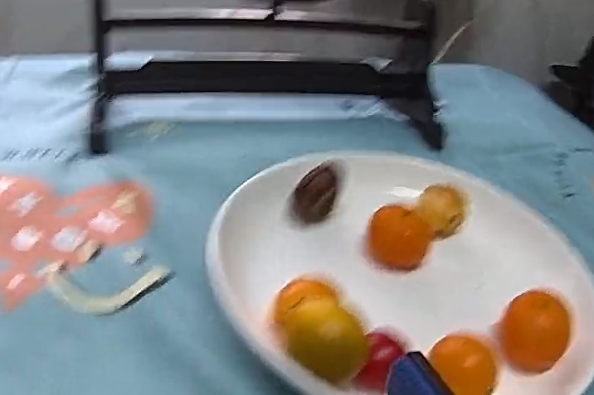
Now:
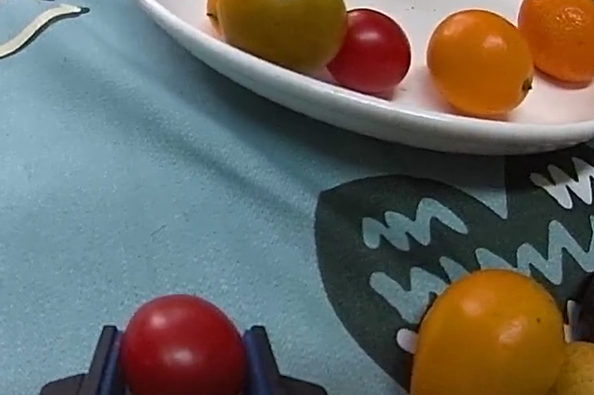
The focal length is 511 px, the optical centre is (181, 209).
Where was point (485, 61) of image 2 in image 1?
[464, 376]
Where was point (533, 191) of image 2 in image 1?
out of view
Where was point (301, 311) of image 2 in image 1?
out of view
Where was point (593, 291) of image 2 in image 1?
out of view
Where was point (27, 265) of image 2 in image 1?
out of view
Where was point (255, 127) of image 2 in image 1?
out of view
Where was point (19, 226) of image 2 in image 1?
out of view
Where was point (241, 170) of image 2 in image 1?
out of view
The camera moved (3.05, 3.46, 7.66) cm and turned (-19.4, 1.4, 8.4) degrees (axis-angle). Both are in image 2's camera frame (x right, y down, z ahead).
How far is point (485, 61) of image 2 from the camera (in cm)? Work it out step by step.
Same point in image 1: (464, 376)
Lens distortion: too large to triangulate
Depth by eye ≈ 14.0 cm
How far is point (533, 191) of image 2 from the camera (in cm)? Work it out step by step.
Same point in image 1: out of view, so can't triangulate
Depth by eye ≈ 14.6 cm
